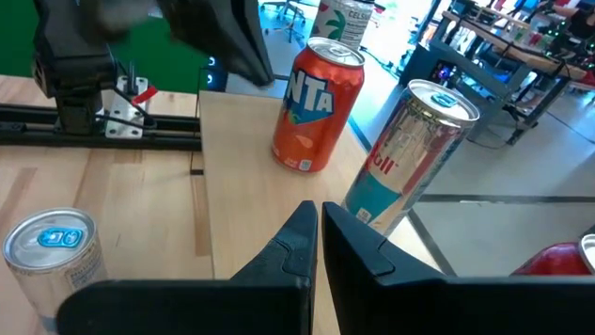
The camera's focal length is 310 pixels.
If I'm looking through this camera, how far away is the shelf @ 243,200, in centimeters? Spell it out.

Twenty-seven centimetres

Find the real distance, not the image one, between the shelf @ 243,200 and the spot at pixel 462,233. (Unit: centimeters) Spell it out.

One hundred ninety-five centimetres

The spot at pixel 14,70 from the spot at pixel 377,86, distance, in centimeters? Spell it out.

Two hundred ninety-eight centimetres

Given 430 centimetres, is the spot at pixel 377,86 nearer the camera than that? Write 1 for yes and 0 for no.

1

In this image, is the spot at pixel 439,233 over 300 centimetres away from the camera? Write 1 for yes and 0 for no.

0

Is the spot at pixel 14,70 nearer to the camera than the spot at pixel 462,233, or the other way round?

The spot at pixel 14,70

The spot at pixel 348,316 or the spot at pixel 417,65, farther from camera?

The spot at pixel 417,65

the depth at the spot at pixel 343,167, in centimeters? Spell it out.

Thirty-five centimetres

